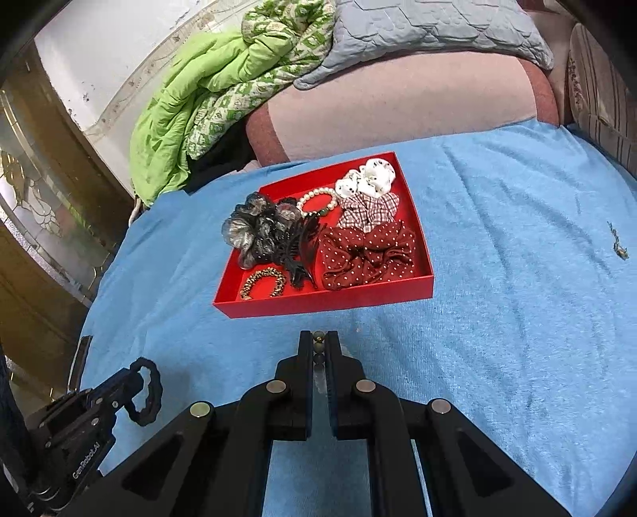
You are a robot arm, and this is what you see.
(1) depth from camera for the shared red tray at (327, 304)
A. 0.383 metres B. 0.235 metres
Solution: B
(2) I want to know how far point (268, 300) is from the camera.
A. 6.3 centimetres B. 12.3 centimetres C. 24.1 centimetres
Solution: C
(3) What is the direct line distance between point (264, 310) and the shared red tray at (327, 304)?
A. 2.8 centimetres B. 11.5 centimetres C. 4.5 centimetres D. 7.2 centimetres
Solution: D
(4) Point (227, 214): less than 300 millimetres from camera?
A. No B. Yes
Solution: A
